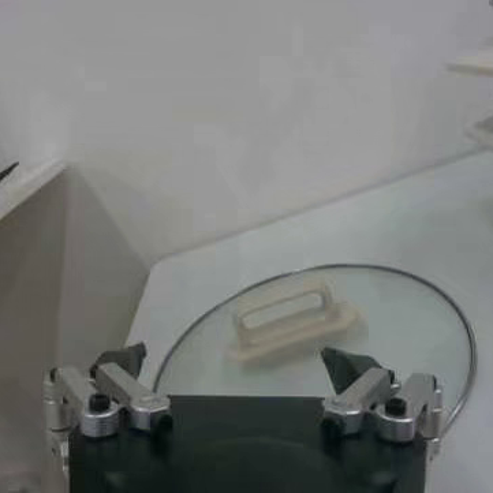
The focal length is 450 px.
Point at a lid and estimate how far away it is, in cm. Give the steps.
Location: (372, 312)
Opposite edges: (196, 322), (474, 351)
Size in the image = √((474 - 196)² + (351 - 322)²) = 280 px
True size ≈ 27.4 cm
Depth = focal length · true size / size in the image = 450 · 27.4 / 280 = 44.0 cm
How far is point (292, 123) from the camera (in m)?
0.626
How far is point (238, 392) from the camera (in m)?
0.388
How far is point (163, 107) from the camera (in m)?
0.623
